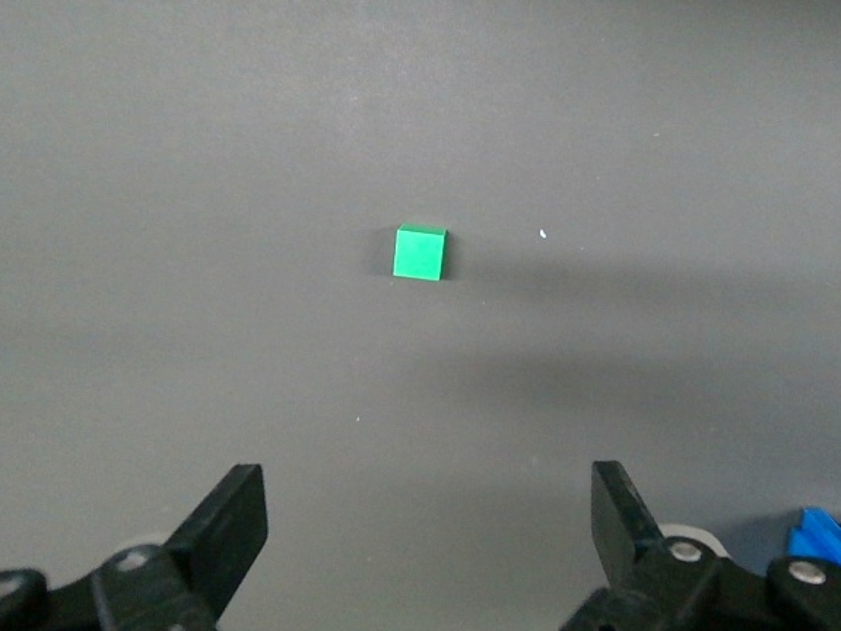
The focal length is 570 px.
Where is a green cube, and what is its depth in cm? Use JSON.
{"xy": [421, 244], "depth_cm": 42.7}
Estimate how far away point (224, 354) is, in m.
0.478
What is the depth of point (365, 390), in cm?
48.4
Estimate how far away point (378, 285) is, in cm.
46.3
